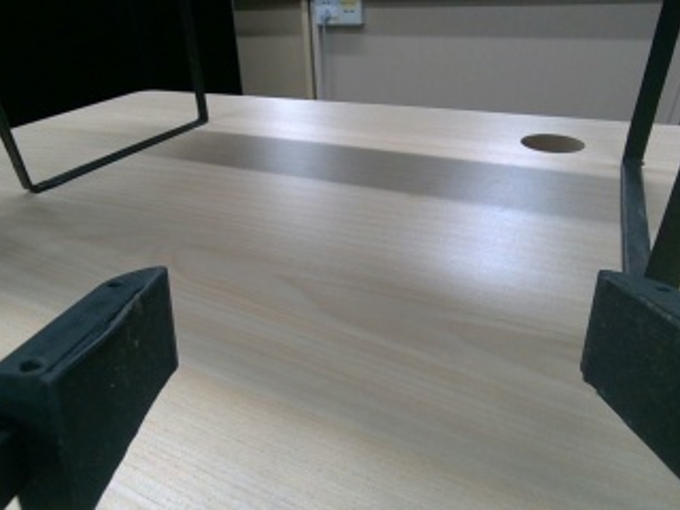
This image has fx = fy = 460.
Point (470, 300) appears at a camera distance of 0.25 m.
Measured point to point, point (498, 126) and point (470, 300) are 0.31 m apart.
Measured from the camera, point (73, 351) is 0.06 m away.
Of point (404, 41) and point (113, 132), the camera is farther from point (404, 41).
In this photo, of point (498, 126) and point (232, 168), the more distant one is point (498, 126).
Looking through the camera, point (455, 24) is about 1.38 m away.
